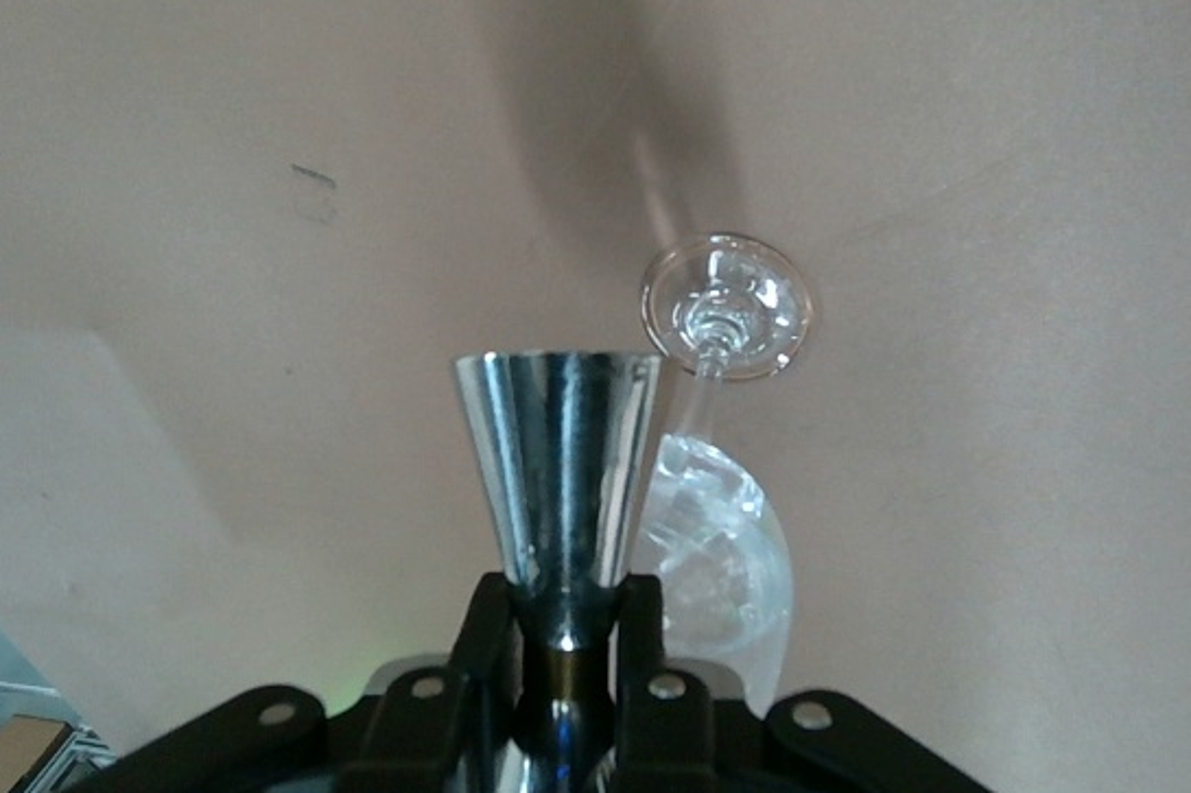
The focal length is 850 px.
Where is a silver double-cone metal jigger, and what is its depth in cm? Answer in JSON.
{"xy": [562, 424], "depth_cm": 13.1}
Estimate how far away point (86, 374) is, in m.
0.471
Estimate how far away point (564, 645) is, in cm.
13.8
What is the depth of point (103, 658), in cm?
68.2
